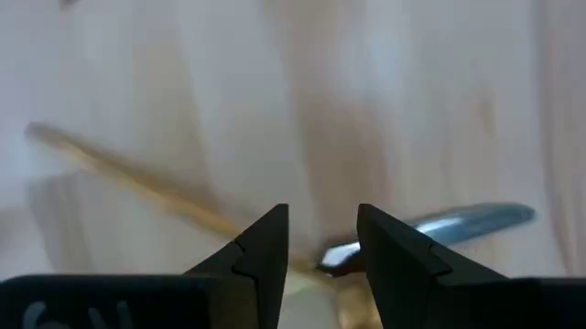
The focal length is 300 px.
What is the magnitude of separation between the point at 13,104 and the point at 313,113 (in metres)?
0.138

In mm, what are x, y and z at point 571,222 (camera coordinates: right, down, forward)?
(130, 27, 139)

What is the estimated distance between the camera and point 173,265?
143mm

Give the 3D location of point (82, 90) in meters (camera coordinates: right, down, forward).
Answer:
(-0.098, -0.034, 0.133)

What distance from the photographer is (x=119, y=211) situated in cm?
14.0

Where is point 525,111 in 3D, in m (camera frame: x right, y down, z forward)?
(0.104, -0.025, 0.133)

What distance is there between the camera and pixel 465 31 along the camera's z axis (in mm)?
129

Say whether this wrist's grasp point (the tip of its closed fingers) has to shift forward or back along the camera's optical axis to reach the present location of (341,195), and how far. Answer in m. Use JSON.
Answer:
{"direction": "forward", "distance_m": 0.029}

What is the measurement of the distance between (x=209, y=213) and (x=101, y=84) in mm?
76

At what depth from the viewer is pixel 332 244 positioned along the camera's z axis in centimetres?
14.1

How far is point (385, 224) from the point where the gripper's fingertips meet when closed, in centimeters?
2.8

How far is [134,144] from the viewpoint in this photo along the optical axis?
136 mm

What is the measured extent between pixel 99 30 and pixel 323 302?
163 mm

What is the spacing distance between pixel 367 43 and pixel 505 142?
0.078m

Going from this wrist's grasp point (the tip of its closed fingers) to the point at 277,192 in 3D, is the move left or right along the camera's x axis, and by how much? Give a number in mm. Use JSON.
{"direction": "left", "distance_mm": 19}

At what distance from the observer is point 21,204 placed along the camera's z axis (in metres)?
0.139

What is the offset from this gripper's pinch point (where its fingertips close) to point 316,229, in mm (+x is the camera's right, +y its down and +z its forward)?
(-1, 12, 31)

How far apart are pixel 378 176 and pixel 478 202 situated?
0.161 feet

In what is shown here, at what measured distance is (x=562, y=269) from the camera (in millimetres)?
141

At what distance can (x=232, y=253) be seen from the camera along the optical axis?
0.222 feet

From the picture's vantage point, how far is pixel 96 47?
0.131 m

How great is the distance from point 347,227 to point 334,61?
76mm
